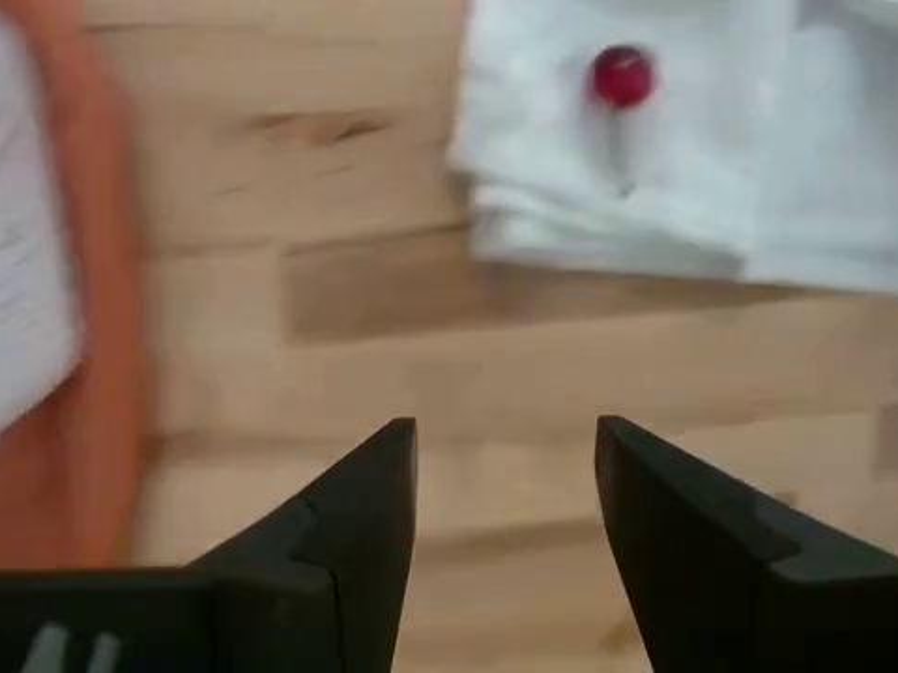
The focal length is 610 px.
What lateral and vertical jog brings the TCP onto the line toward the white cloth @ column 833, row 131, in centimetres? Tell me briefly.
Just 15 centimetres right and 5 centimetres up.
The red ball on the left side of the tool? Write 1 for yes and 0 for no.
0
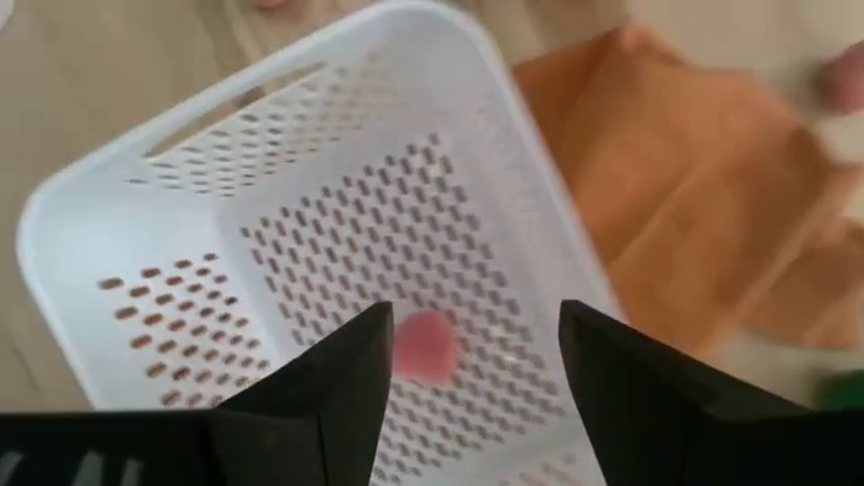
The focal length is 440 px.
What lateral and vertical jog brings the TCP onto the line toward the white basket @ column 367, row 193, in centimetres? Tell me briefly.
Just 4 centimetres left and 1 centimetre up.
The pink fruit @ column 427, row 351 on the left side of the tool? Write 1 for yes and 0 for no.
1
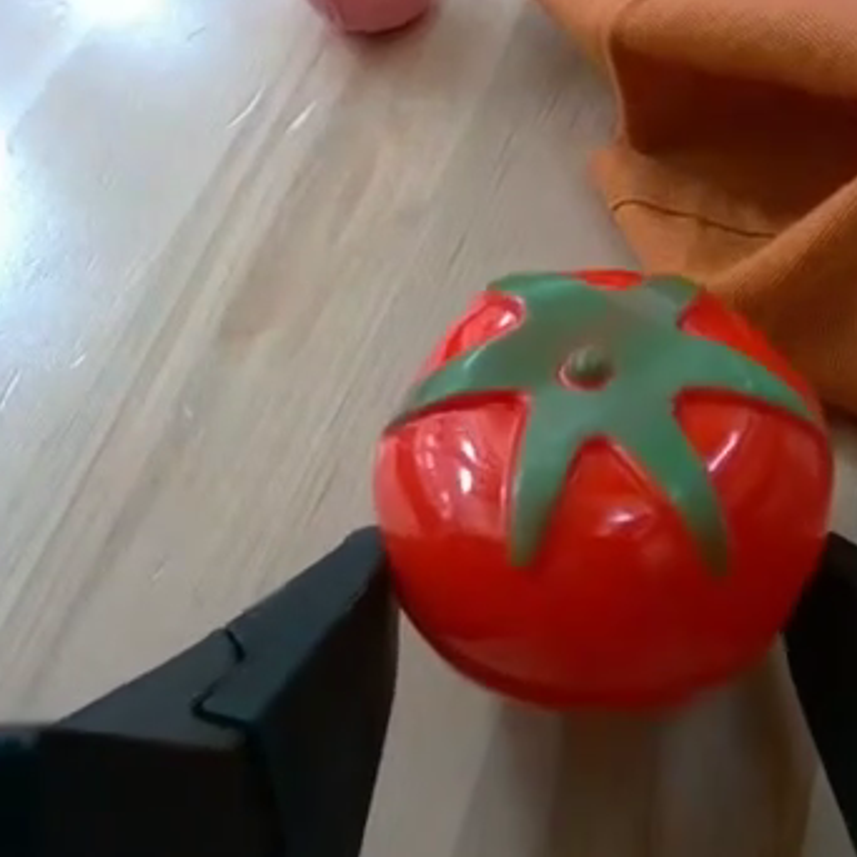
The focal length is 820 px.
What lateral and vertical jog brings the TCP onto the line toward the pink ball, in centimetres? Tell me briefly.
Just 4 centimetres left and 8 centimetres up.
